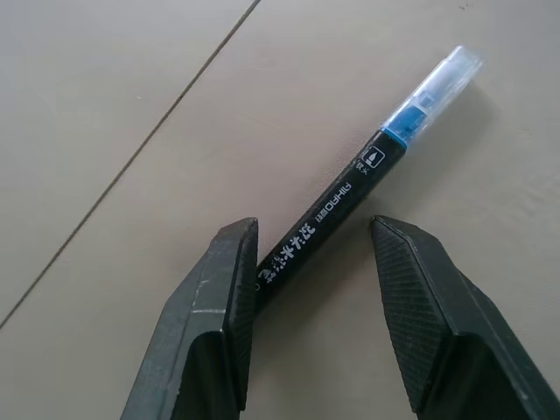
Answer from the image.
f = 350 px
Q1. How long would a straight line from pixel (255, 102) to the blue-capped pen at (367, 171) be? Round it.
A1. Approximately 5 centimeters.

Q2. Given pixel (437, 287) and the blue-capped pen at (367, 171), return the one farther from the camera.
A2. The blue-capped pen at (367, 171).

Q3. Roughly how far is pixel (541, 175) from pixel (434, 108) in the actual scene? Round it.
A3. Approximately 4 centimeters.

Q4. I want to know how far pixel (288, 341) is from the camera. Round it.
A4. Approximately 10 centimeters.

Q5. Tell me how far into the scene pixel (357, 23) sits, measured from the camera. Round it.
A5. Approximately 11 centimeters.

